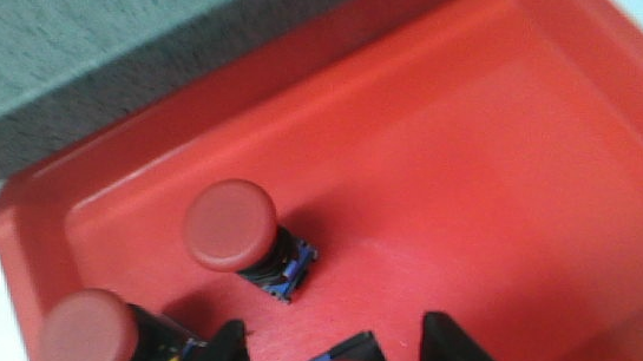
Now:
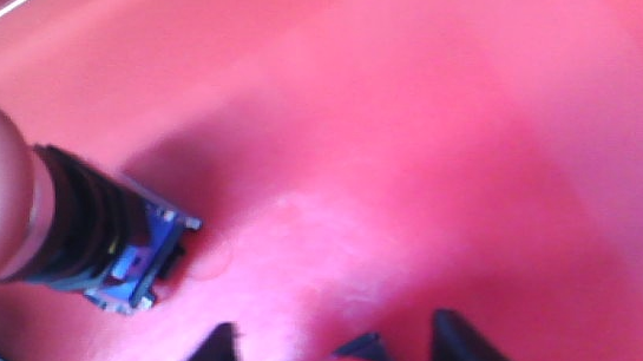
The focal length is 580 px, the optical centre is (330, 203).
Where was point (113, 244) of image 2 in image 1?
[285, 258]
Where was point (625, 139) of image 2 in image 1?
[559, 209]
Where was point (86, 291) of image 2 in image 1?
[262, 287]
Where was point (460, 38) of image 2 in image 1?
[465, 152]
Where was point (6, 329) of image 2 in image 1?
[201, 318]
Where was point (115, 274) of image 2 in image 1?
[285, 274]
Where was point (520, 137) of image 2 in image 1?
[501, 207]
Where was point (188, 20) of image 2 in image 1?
[307, 141]
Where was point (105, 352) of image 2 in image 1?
[261, 330]
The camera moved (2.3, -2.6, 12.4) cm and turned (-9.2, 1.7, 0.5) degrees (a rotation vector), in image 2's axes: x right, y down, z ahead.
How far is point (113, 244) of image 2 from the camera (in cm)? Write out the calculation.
Match in image 1: (285, 258)
Lens distortion: small
Corrected for the turn = (285, 258) rotated by (9.2, -1.7, -0.5) degrees = (268, 165)
Disparity in x = 268 - 113 = 155 px
Pixels from centre = 268 - 330 = -62 px
Depth = (focal length * move right - pixels from centre * move ahead) / disparity = (580 * 2.3 - (-62) * 12.4) / 155 = (1334 - (-768.8)) / 155 = 2102.8 / 155 = 13.6 cm
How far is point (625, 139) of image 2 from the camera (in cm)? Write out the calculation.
Match in image 1: (559, 209)
Lens distortion: small
Corrected for the turn = (559, 209) rotated by (9.2, -1.7, -0.5) degrees = (541, 114)
Disparity in x = 541 - 625 = -84 px
Pixels from centre = 541 - 330 = 211 px
Depth = (focal length * move right - pixels from centre * move ahead) / disparity = (580 * 2.3 - 211 * 12.4) / (-84) = (1334 - 2616.4) / (-84) = -1282.4 / (-84) = 15.3 cm
